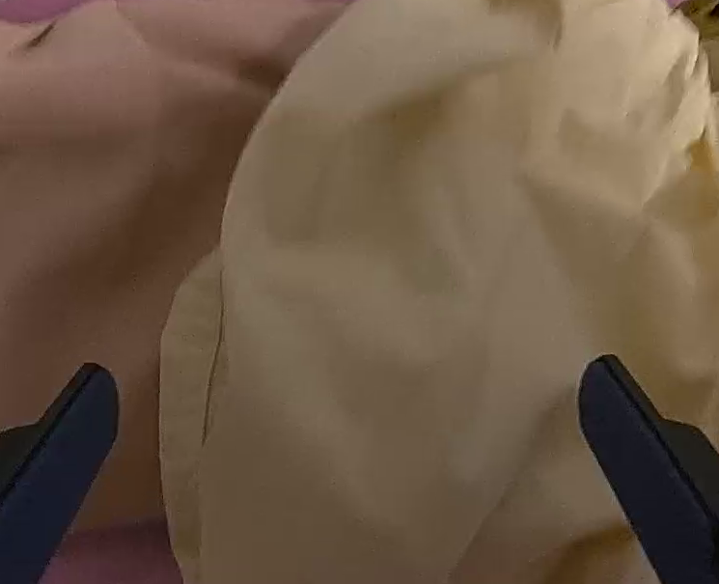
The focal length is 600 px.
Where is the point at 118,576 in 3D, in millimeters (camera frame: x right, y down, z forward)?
(-72, 91, 158)

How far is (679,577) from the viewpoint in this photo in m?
0.072

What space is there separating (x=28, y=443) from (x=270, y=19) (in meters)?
0.197

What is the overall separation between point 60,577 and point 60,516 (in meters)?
0.097

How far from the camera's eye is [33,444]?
0.081 m

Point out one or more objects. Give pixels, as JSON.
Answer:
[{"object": "pale yellow garment", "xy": [538, 272]}]

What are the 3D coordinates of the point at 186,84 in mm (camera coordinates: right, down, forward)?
(-59, -69, 186)

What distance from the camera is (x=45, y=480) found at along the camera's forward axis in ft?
0.264

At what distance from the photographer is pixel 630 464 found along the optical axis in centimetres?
9.1

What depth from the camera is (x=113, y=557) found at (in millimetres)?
161

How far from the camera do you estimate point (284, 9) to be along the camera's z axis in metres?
0.228

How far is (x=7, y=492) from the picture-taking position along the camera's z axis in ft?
0.231

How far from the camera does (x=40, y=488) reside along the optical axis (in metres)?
0.079

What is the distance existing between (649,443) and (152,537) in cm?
14.6
